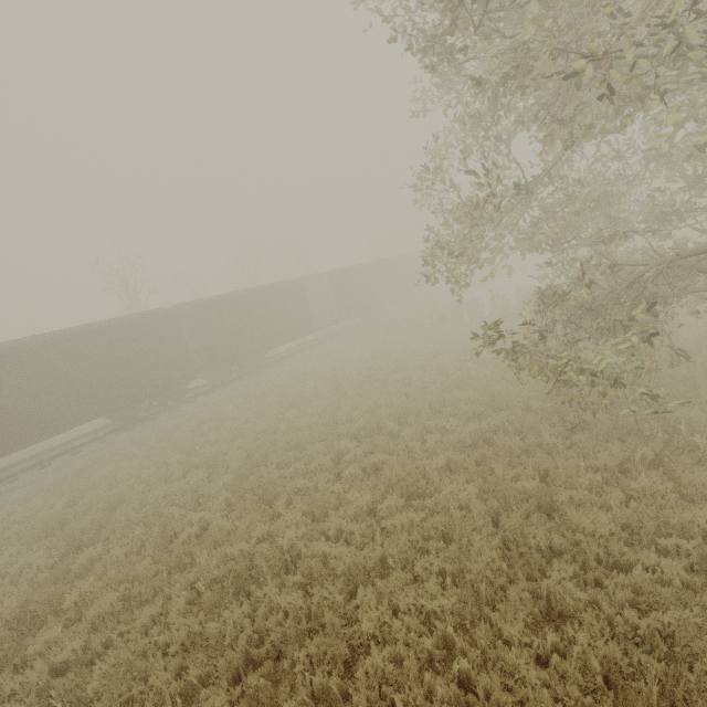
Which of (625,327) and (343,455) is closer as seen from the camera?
(625,327)

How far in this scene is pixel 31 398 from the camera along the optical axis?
1332 cm

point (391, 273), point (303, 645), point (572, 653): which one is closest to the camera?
point (572, 653)

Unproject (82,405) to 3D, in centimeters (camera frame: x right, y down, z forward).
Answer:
(-1112, 215, 1450)

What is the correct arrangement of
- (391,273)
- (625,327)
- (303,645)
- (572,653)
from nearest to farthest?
(572,653)
(303,645)
(625,327)
(391,273)

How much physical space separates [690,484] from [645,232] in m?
6.93

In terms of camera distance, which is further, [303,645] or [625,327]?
[625,327]

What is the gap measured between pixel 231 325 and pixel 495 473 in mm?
16128

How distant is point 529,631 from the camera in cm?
467

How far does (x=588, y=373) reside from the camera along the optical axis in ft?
20.2

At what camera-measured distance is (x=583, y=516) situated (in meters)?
5.85

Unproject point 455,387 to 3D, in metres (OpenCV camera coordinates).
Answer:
(3.80, 1.25, 13.15)

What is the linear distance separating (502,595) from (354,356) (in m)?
16.5

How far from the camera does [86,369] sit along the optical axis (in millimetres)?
14648

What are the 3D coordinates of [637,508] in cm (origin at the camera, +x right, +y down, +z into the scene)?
(497, 271, 617)

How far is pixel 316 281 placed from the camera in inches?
1166

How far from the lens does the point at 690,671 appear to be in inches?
163

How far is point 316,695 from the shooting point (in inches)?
185

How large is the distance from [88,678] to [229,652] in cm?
202

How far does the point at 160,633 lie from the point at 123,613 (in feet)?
3.81

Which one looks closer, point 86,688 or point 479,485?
point 86,688

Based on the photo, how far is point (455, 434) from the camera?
926 cm

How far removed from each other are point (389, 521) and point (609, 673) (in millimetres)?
3570
